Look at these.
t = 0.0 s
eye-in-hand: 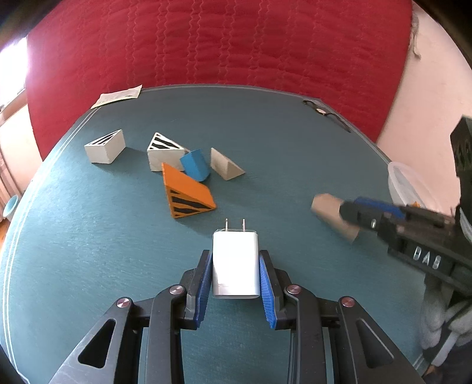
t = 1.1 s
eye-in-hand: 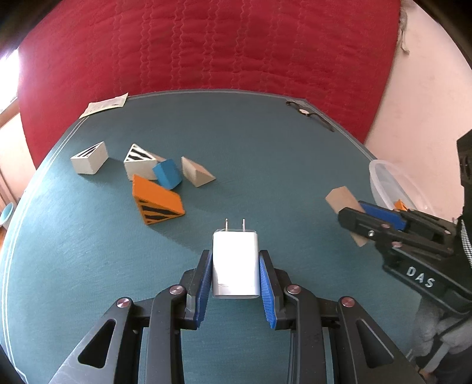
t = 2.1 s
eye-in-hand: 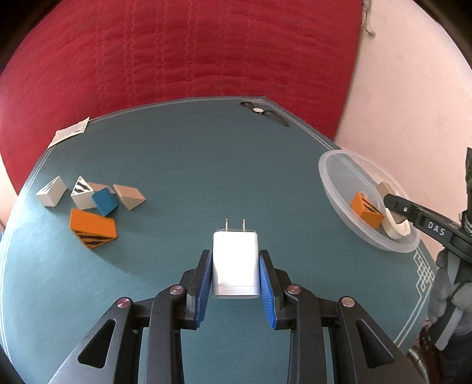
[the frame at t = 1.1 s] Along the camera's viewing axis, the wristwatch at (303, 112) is 17.5 inches out.
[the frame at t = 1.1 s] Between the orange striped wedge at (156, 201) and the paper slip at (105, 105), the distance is 18.5 inches.
